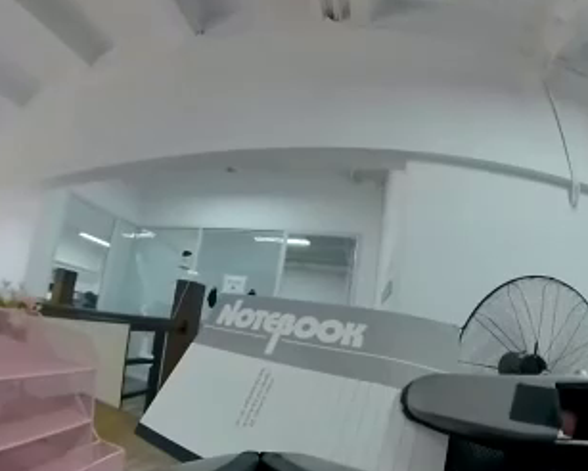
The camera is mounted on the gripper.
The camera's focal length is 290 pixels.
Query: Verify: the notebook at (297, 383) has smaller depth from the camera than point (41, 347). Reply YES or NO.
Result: YES
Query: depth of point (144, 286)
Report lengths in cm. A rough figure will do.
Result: about 386 cm
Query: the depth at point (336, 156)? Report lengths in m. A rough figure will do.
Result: about 1.84 m
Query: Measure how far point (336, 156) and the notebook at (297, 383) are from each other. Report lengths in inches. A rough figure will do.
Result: about 71 in
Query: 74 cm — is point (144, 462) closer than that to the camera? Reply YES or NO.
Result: YES
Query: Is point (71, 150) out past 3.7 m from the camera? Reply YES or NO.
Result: NO
